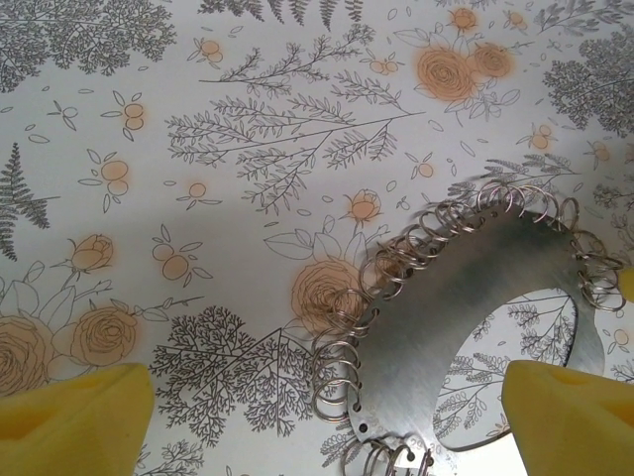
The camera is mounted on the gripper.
is the camera less than 43 cm away from the flat silvery crescent metal plate at column 446, row 288
(Y/N)

Y

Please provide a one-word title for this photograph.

Rings

Measure the straight-line distance from point column 217, row 129 to the flat silvery crescent metal plate at column 446, row 288. Answer in a sentence.

The vector from point column 217, row 129 to the flat silvery crescent metal plate at column 446, row 288 has a length of 15.5 cm.

Quick one: point column 217, row 129 or point column 36, row 319, which is farther out from the camera? Answer in a sentence.

Checking point column 36, row 319 against point column 217, row 129, the farther from the camera turns out to be point column 217, row 129.

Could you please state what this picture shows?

The picture shows a curved, silvery metal plate with many small metal rings threaded through holes along its edge, lying on a surface with a printed floral and leaf pattern, with yellow gripper fingers visible at the edges.

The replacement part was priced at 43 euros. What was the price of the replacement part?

The replacement part was priced at 43 euros.

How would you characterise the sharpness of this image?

The image is somewhat soft, with limited fine detail.

Give me the difference in range between point column 485, row 63 and point column 230, row 355, the first being farther. Answer in a sentence.

How much farther point column 485, row 63 is than point column 230, row 355 from the camera: 8.9 cm.

